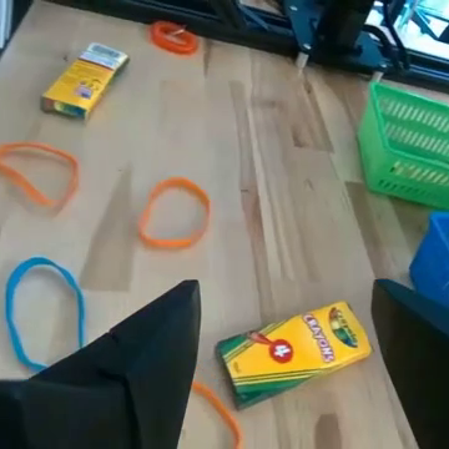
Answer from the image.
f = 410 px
- How wide does the crayon box at [304, 347] measure (centimetres)? Reply in plain English.
- The crayon box at [304, 347]: about 3.6 cm.
- The crayon box at [304, 347] vs the green basket, which is nearer the lens? Reply in plain English.
- Going with the crayon box.
